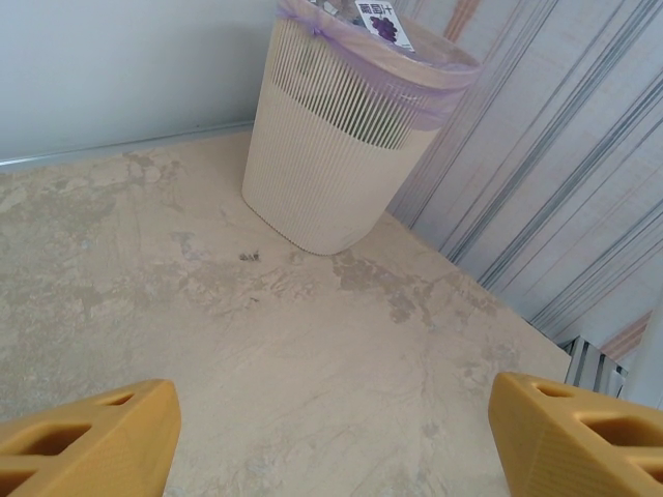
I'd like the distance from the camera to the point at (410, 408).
46.7 centimeters
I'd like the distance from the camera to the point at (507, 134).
66.6 centimeters
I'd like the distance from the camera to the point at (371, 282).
60.6 centimeters
